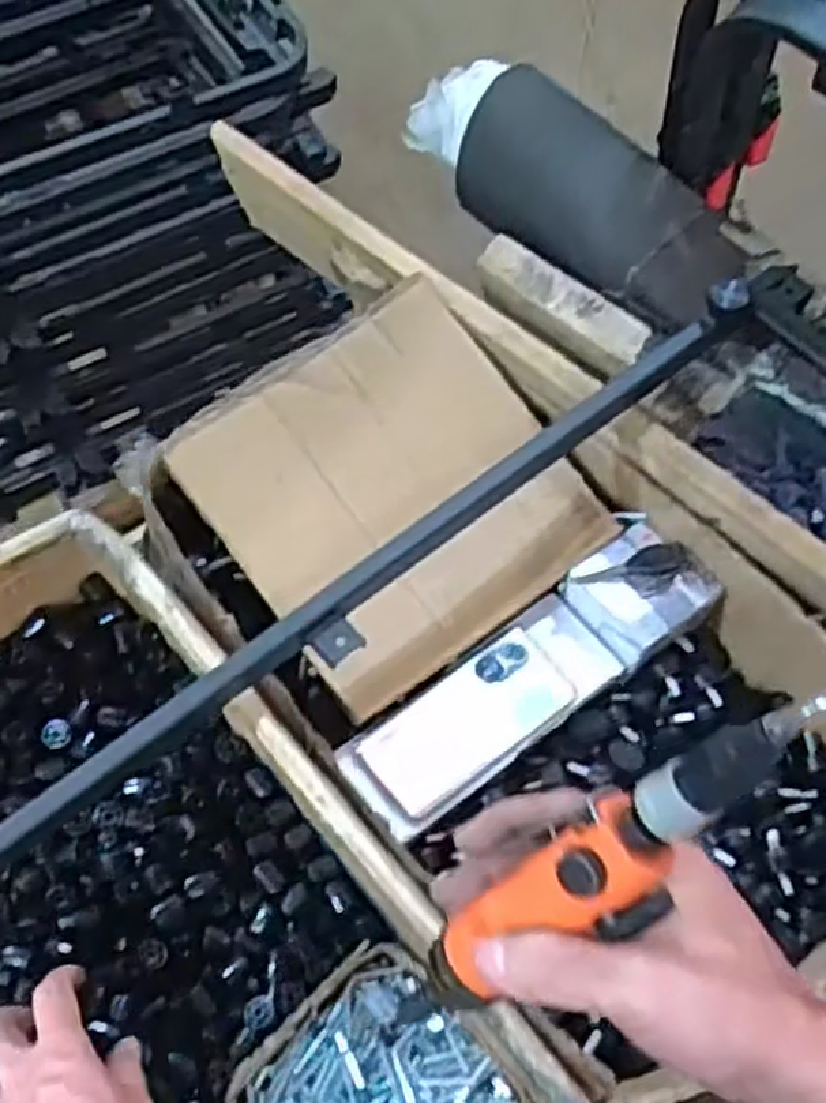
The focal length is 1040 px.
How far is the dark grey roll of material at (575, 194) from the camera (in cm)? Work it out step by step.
Opposite edges: (426, 89), (708, 301)
Physical size across the view ≈ 30.6 cm
Size in pixels = √((708 - 426)² + (301 - 89)²) = 353 px
Distance from the camera = focal length × physical size / size in pixels = 1040 × 30.6 / 353 = 90.2 cm
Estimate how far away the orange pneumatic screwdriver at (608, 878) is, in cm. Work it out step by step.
Opposite edges: (438, 997), (783, 727)
Physical size across the view ≈ 17.5 cm
Size in pixels = √((783 - 438)² + (997 - 727)²) = 438 px
Distance from the camera = focal length × physical size / size in pixels = 1040 × 17.5 / 438 = 41.6 cm
